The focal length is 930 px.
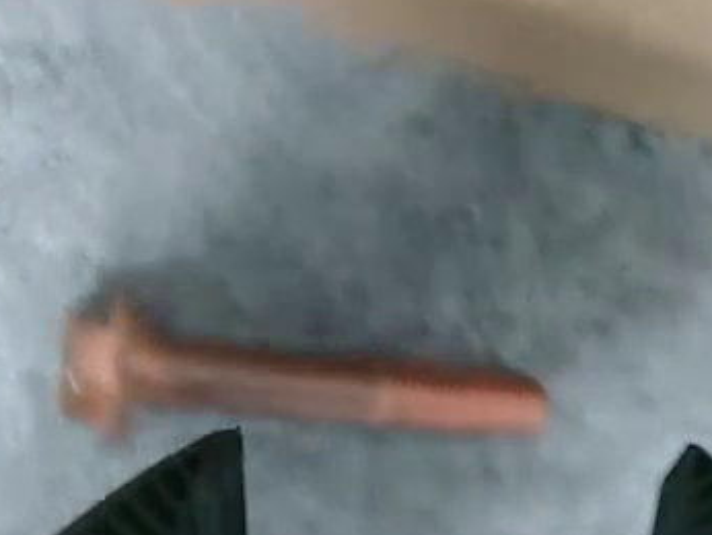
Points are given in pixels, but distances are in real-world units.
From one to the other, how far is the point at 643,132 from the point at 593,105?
13 millimetres

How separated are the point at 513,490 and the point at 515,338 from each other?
0.027 meters

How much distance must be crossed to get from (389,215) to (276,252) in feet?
0.061

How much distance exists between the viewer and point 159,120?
0.435 ft

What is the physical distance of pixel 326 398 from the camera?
0.137 metres

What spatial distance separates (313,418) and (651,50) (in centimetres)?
8.6

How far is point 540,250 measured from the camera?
0.151 metres

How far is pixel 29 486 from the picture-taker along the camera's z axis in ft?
0.451

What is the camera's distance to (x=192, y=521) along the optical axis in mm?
103

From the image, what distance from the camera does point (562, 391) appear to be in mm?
157

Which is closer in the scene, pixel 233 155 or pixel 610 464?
pixel 233 155

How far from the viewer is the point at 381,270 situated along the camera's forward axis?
0.145 metres

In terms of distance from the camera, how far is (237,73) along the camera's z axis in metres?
0.134

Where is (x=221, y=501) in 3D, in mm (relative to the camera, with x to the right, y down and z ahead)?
(-16, 28, 108)

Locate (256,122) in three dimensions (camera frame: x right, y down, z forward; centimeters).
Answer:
(-1.5, -2.1, 13.6)

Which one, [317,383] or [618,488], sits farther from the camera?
[618,488]

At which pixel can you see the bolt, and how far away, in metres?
(305, 385), 0.136 metres

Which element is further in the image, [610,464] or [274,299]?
[610,464]
